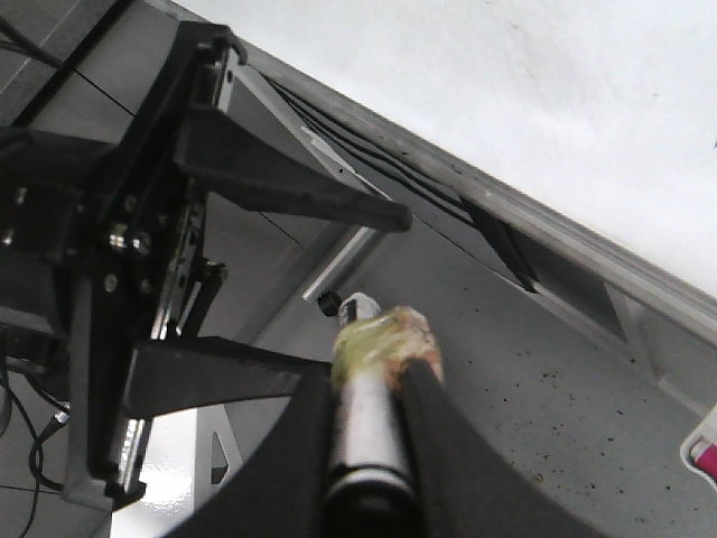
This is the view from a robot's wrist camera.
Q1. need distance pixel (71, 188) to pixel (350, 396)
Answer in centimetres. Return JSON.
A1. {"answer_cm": 11.4}

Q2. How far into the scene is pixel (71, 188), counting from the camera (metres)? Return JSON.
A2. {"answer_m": 0.159}

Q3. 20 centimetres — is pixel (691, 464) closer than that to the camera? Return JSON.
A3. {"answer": false}

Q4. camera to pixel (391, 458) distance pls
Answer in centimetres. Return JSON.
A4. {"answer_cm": 7.9}

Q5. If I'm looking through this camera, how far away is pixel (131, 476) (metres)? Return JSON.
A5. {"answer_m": 0.181}

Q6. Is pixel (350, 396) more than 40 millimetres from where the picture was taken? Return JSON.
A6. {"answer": true}

